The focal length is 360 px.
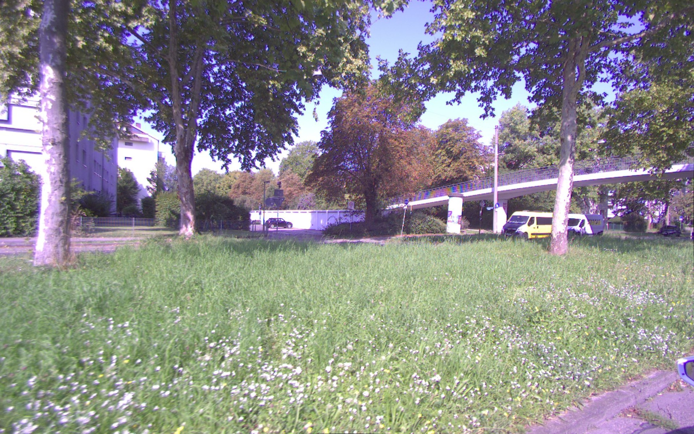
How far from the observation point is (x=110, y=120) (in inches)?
801

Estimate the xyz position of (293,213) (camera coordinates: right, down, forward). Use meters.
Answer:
(-8.25, -0.88, 52.63)

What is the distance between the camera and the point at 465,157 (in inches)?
1907

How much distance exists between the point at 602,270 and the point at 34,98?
10.8 meters

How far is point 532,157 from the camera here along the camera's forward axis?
49611 mm

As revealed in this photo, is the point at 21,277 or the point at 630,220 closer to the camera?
the point at 21,277

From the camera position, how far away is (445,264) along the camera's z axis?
6.59 m

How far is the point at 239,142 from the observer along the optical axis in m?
25.0

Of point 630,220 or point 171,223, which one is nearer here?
point 171,223

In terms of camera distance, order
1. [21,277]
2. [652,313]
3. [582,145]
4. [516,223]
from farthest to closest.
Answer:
[582,145] → [516,223] → [21,277] → [652,313]

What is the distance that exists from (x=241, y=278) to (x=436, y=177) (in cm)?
4874

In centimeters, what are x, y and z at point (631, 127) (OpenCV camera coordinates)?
(1533, -483, 1937)

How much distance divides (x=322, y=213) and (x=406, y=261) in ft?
124

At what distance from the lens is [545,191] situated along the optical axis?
44551mm

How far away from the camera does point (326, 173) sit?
28257mm

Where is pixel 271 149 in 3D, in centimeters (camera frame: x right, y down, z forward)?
(-553, -483, 2534)

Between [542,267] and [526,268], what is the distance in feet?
1.89

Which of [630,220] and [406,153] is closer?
[406,153]

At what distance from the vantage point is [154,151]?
7165 centimetres

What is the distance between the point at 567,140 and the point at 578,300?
7.56 metres

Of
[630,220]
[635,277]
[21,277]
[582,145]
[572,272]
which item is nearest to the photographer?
[21,277]

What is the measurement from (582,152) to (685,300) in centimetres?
5037

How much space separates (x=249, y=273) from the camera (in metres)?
6.03
